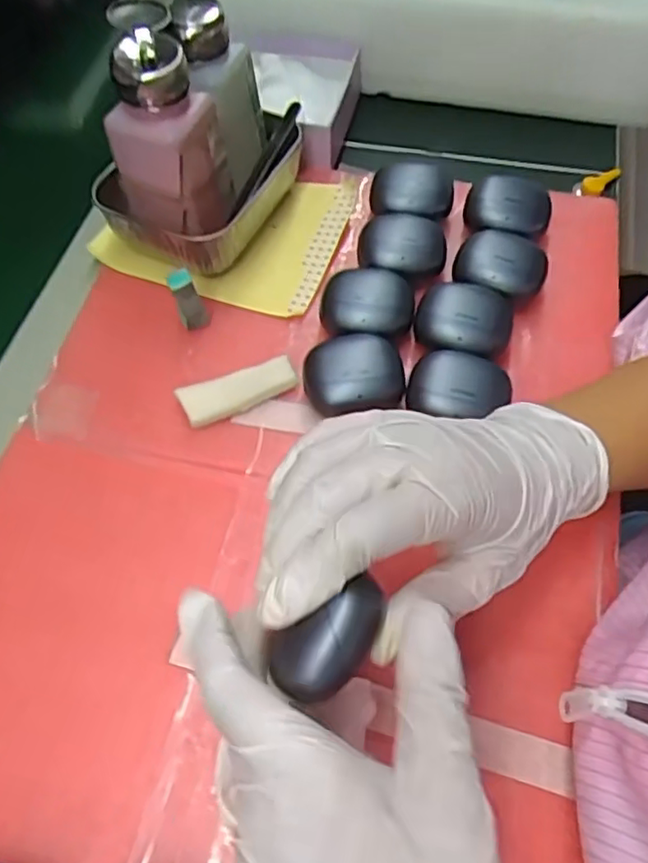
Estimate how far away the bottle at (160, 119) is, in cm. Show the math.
Endpoints: (140, 27), (186, 235)
True size: about 12.9 cm
Apparent size = sqrt((186 - 140)^2 + (235 - 27)^2) = 213 px
Focal length: about 630 px
Depth = focal length * true size / apparent size = 630 * 12.9 / 213 = 38.2 cm
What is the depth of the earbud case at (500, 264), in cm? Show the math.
Endpoints: (458, 250), (546, 276)
True size: about 6.0 cm
Apparent size = sqrt((546 - 458)^2 + (276 - 250)^2) = 92 px
Depth = focal length * true size / apparent size = 630 * 6.0 / 92 = 41.1 cm
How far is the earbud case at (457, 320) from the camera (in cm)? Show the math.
Endpoints: (416, 312), (512, 325)
True size: about 5.9 cm
Apparent size = sqrt((512 - 416)^2 + (325 - 312)^2) = 97 px
Depth = focal length * true size / apparent size = 630 * 5.9 / 97 = 38.3 cm
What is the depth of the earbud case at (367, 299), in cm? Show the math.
Endpoints: (319, 304), (415, 304)
True size: about 5.9 cm
Apparent size = 415 - 319 = 96 px
Depth = focal length * true size / apparent size = 630 * 5.9 / 96 = 38.7 cm
